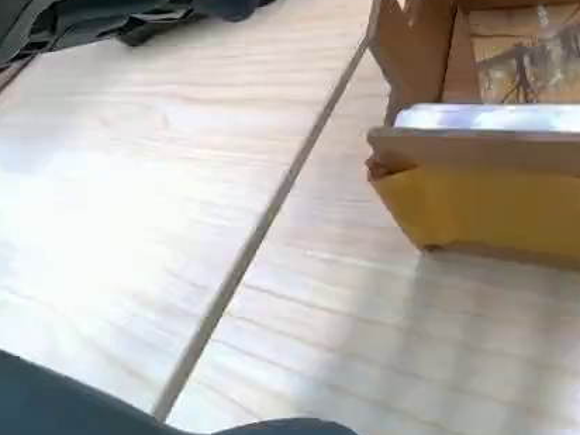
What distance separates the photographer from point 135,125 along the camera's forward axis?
431mm

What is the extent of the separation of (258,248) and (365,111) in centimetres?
8.7

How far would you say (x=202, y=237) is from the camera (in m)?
0.311

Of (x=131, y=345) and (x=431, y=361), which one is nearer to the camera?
(x=431, y=361)

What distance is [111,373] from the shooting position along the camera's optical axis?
28.1 centimetres

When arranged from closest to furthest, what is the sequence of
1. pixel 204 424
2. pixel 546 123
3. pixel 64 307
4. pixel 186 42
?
pixel 546 123 < pixel 204 424 < pixel 64 307 < pixel 186 42

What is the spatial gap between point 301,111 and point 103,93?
23.2 centimetres

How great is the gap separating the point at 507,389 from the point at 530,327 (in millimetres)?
22

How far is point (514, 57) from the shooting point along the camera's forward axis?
207 mm

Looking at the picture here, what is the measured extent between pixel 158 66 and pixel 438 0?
0.306 metres

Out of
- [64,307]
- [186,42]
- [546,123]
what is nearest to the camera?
[546,123]

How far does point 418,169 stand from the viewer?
7.43 inches

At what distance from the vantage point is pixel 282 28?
406mm

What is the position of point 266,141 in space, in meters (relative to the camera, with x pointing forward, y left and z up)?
(0.334, 0.012, 0.042)

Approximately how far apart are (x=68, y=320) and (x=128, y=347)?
0.055 meters

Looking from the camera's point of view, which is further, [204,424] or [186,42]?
[186,42]

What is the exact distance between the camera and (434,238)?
0.722ft

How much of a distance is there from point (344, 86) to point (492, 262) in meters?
0.148

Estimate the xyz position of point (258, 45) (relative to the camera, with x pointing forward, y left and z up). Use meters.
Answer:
(0.409, 0.021, 0.116)

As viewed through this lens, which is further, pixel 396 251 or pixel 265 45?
pixel 265 45

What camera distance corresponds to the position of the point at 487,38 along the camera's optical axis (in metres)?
0.215

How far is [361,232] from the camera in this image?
0.257 meters

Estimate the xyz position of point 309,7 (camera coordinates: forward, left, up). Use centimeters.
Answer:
(40.4, -1.3, 14.1)
